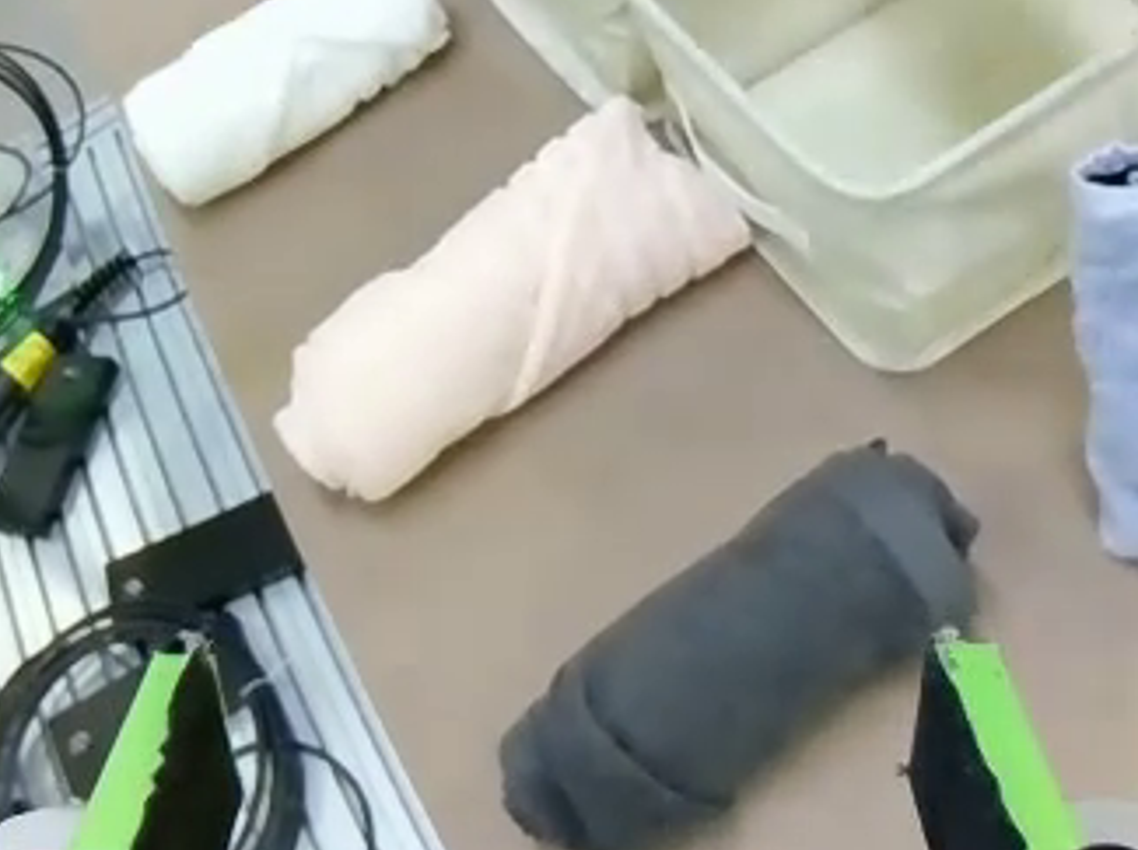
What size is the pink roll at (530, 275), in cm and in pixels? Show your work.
Actual size ≈ 23.9 cm
Edge pixels: (287, 447), (688, 165)
Size in pixels = √((688 - 287)² + (447 - 165)²) = 490 px
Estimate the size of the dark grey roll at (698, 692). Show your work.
Actual size ≈ 21.0 cm
Edge pixels: (526, 828), (949, 495)
Size in pixels = √((949 - 526)² + (828 - 495)²) = 538 px
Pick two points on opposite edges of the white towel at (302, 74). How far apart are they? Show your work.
Actual size ≈ 8.9 cm
Edge pixels: (258, 5), (334, 123)
Size in pixels = √((334 - 258)² + (123 - 5)²) = 140 px
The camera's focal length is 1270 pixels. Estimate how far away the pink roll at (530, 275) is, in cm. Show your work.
Depth = focal length · actual size / size in pixels = 1270 · 23.9 / 490 = 61.9 cm
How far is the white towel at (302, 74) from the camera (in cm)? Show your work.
Depth = focal length · actual size / size in pixels = 1270 · 8.9 / 140 = 80.7 cm
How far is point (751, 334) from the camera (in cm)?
62.3
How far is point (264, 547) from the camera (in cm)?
79.0
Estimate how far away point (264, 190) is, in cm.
78.0
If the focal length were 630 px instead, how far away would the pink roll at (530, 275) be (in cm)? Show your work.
Depth = focal length · actual size / size in pixels = 630 · 23.9 / 490 = 30.7 cm
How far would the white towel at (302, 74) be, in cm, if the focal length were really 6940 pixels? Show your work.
Depth = focal length · actual size / size in pixels = 6940 · 8.9 / 140 = 441.2 cm
